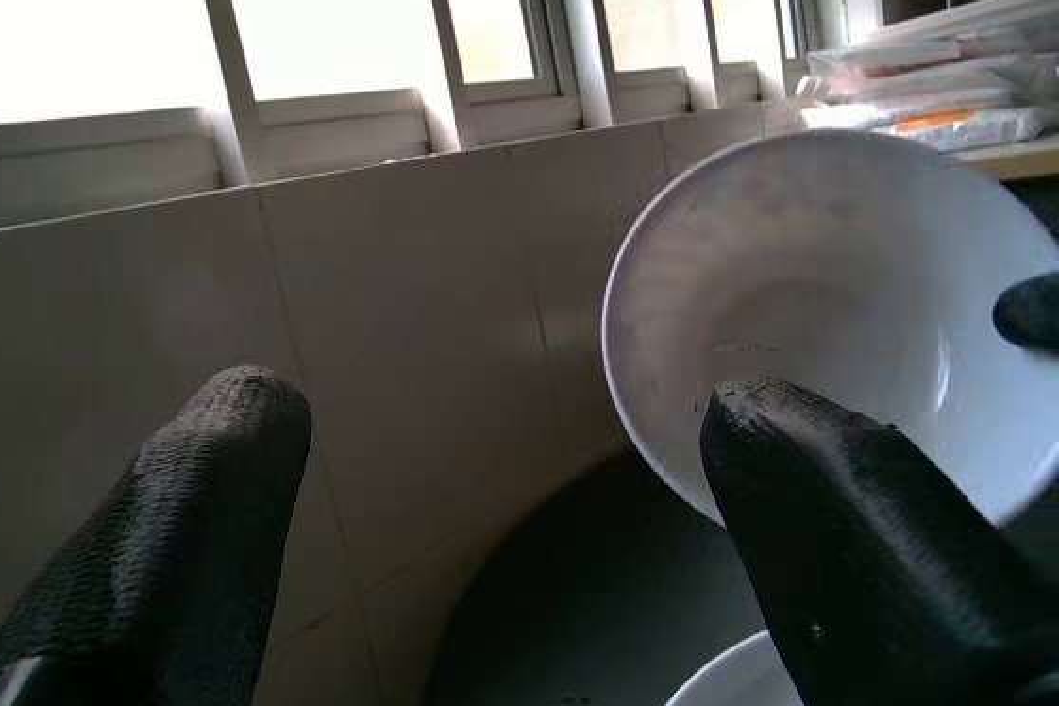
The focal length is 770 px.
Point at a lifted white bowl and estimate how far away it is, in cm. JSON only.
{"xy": [814, 310], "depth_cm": 27.1}
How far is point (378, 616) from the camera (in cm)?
46.5
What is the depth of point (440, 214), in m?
0.49
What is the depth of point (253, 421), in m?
0.08
